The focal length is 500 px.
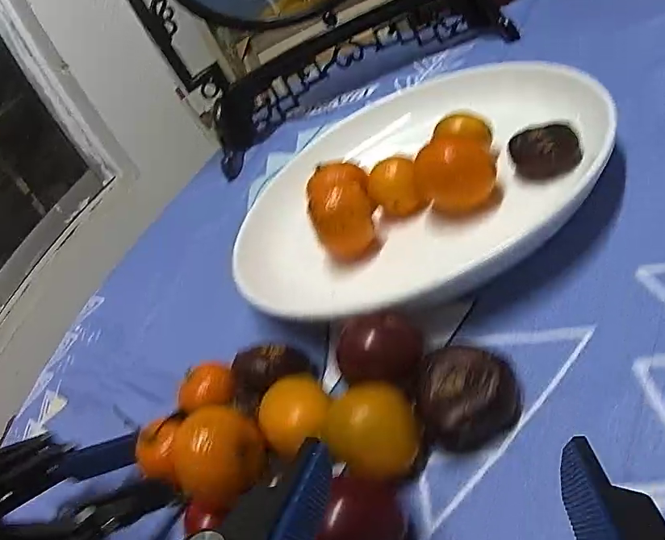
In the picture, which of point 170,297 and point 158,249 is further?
point 158,249

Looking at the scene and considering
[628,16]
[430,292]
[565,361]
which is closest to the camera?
[565,361]

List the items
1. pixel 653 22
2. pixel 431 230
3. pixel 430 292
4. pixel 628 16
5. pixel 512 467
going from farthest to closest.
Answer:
1. pixel 628 16
2. pixel 653 22
3. pixel 431 230
4. pixel 430 292
5. pixel 512 467

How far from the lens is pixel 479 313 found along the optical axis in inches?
8.77

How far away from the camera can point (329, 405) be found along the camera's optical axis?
0.652ft

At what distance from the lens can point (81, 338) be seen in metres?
0.491

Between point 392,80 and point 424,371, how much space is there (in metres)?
0.485

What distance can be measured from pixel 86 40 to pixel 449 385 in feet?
5.239

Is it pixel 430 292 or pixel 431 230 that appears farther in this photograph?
pixel 431 230

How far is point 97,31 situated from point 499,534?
1.667 meters

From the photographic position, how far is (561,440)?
6.07 inches

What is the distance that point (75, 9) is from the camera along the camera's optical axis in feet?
4.103

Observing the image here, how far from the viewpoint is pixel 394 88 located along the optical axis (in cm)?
55.6

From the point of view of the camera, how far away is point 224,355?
31.3 centimetres

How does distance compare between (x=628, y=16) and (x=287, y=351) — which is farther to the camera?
(x=628, y=16)

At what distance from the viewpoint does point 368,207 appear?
28.4 cm

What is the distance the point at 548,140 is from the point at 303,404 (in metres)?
0.186

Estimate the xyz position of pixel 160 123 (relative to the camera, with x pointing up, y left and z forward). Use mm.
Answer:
(477, 578, 1514)

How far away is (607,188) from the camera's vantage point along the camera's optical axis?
23.9 cm

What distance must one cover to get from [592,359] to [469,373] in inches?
1.98

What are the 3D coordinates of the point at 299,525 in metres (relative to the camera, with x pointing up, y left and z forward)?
(-0.052, 0.009, 0.092)

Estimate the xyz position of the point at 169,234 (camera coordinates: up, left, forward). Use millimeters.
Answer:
(46, 198, 579)

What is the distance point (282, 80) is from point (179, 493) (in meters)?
0.530
